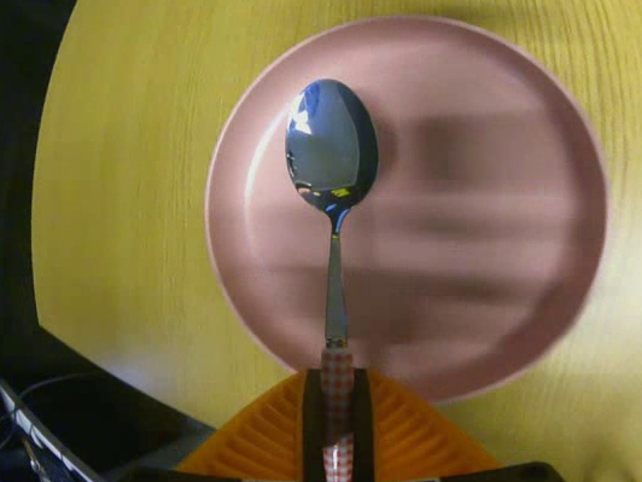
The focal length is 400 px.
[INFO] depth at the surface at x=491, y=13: 0.17m
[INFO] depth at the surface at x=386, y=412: 0.11m
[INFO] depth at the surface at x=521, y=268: 0.17m
